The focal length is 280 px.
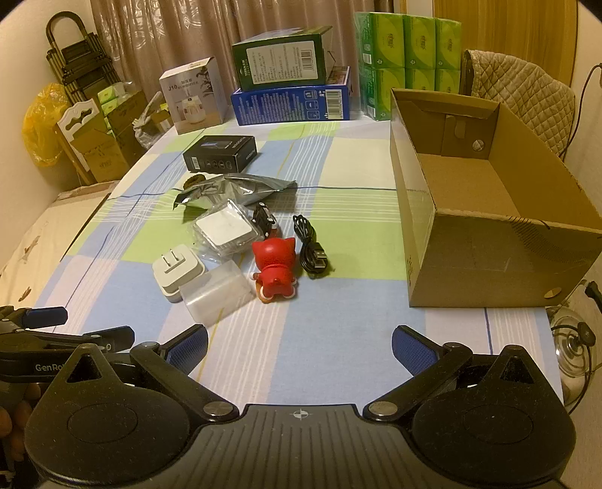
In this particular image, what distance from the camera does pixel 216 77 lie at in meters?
0.61

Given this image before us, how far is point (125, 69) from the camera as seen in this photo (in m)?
1.35

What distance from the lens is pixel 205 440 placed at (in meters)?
0.05

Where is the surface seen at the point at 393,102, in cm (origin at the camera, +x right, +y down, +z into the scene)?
(13.8, -23.4, 35.2)

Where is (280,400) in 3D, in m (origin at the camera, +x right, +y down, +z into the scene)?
(-0.018, 0.128, 0.238)

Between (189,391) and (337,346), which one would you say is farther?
(337,346)

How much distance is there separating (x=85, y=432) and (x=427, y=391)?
8.2cm

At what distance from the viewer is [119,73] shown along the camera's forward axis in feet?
4.52

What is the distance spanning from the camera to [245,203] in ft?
1.36

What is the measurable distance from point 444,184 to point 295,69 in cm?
39.8

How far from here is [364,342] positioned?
26.6 cm

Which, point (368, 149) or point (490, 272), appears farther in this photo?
point (368, 149)

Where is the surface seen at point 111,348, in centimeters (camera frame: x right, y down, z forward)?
(-13.6, 6.3, 16.4)

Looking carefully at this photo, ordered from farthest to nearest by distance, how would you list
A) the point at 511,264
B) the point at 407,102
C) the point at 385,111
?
1. the point at 385,111
2. the point at 407,102
3. the point at 511,264

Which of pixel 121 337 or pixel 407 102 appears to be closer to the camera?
pixel 121 337

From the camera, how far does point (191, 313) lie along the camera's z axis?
290 mm

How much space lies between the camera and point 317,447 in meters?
0.05

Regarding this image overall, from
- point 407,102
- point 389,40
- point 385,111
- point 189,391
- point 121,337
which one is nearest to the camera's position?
point 189,391

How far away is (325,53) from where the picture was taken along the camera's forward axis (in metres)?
0.50

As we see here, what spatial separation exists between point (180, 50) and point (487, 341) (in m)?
1.95

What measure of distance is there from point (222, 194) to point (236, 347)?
0.23m

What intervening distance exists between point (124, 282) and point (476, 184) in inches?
22.97

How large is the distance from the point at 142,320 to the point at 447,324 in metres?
0.36
